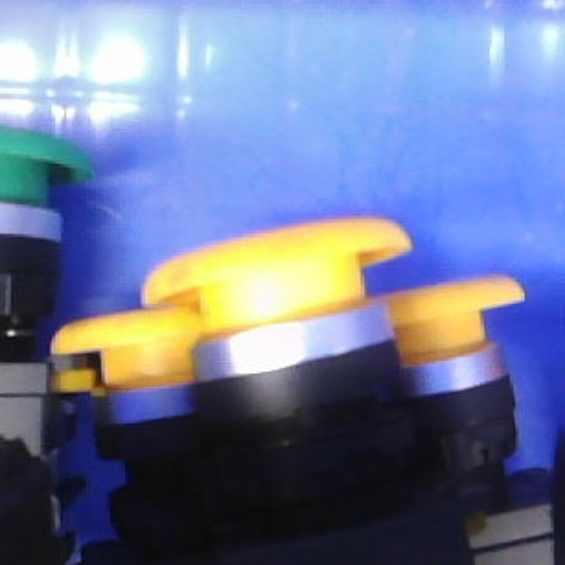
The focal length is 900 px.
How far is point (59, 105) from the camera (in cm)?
17.9
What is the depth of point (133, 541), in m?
0.146
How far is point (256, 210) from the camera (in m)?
0.178
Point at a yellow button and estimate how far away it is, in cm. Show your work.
Location: (297, 271)
Endpoints: (143, 302), (408, 248)
Size in the image = sqrt((408 - 143)^2 + (302 - 248)^2) = 270 px
Physical size ≈ 3.8 cm
Depth = focal length * physical size / size in the image = 900 * 3.8 / 270 = 12.7 cm
